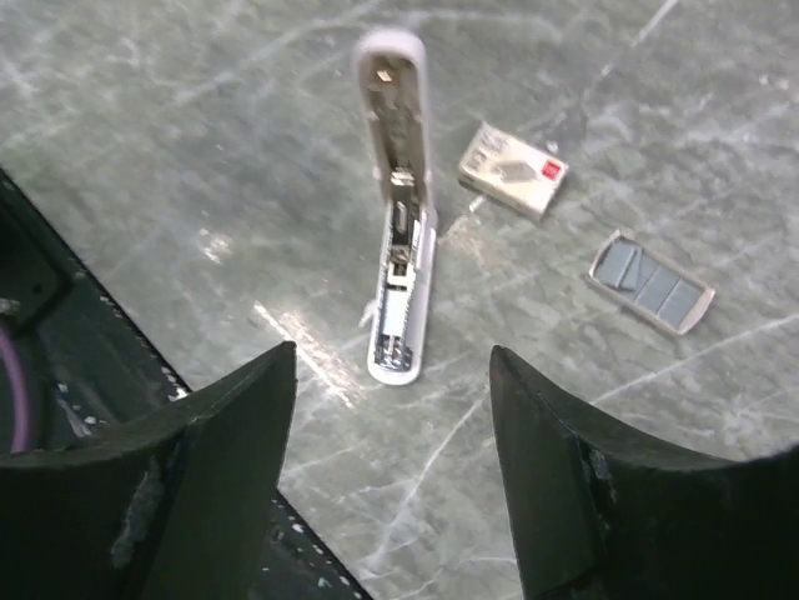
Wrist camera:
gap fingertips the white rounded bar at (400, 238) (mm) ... 118
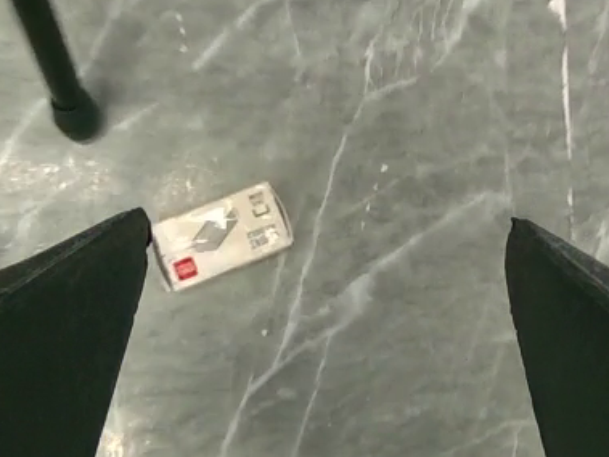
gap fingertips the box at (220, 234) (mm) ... 134
